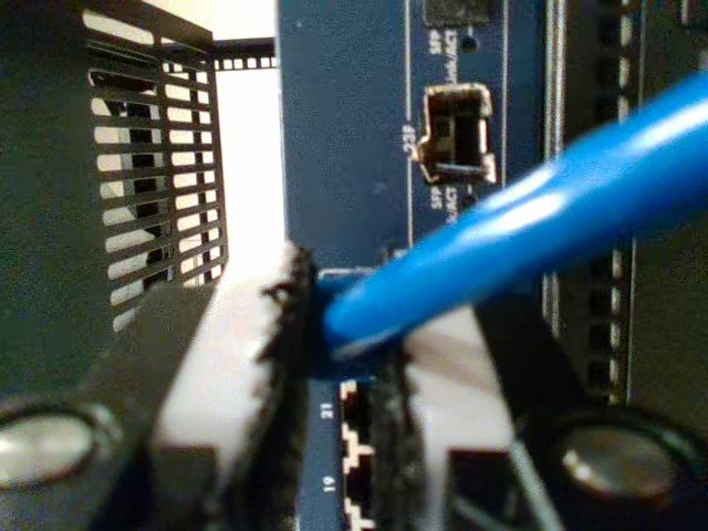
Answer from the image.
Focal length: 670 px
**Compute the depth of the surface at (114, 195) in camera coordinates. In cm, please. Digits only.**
35.7

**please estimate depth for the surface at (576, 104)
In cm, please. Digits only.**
10.2

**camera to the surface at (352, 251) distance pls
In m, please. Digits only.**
0.119

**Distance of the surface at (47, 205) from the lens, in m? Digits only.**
0.304

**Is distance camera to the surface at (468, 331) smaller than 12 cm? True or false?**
True

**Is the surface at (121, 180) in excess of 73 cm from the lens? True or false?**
False

